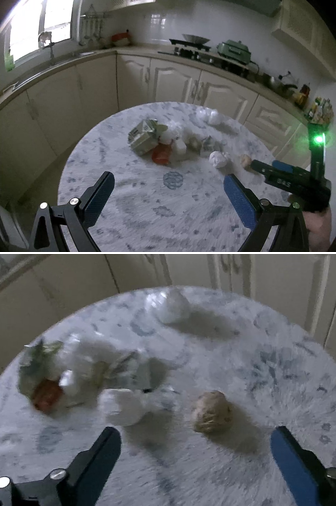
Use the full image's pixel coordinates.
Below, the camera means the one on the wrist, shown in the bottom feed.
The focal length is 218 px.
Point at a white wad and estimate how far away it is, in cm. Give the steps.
Location: (125, 408)
Edge pixels: (124, 426), (125, 388)
Apparent size = sqrt((125 - 124)^2 + (426 - 388)^2) = 38 px
Physical size ≈ 3.6 cm
Depth = focal length * physical size / apparent size = 218 * 3.6 / 38 = 20.7 cm
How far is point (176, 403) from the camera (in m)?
0.213
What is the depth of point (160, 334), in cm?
28.7
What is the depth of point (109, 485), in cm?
16.4
